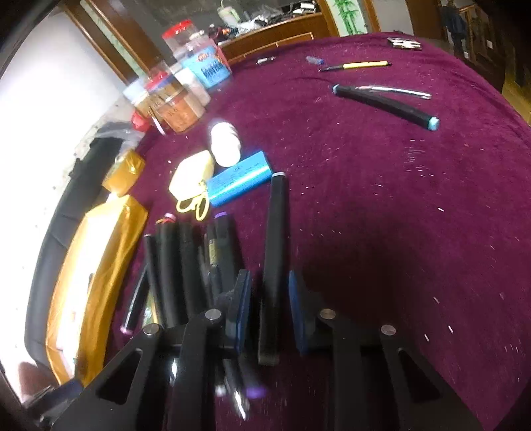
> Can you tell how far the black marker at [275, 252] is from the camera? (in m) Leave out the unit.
0.137
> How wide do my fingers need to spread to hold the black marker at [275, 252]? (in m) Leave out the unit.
0.017
